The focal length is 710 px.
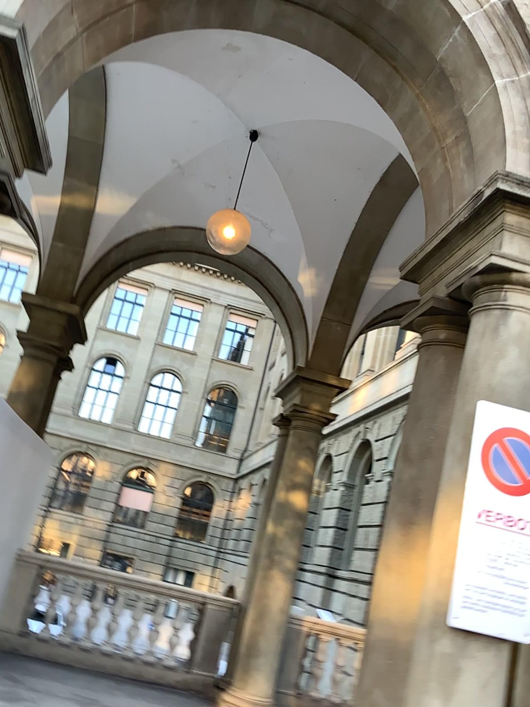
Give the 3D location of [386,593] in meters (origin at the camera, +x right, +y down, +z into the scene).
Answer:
(0.65, 1.29, 3.82)

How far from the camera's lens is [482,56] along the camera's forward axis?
3.84m

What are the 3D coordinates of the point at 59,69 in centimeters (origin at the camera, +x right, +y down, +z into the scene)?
(-124, -170, 425)

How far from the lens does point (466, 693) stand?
301cm

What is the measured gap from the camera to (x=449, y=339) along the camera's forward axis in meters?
4.01

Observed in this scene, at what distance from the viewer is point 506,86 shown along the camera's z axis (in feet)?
12.5

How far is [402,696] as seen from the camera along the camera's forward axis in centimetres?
313

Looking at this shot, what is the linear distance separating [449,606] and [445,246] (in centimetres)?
202

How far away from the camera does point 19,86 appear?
363 centimetres

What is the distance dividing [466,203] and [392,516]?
176 cm

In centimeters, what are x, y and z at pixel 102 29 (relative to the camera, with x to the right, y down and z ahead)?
(-99, -198, 433)

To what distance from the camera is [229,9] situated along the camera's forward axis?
181 inches

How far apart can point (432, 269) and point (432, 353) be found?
485 millimetres

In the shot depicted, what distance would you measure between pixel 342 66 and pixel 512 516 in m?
3.26

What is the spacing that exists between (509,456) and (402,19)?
262cm

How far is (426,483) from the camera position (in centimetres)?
374

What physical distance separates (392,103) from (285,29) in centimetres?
87

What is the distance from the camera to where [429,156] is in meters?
4.58
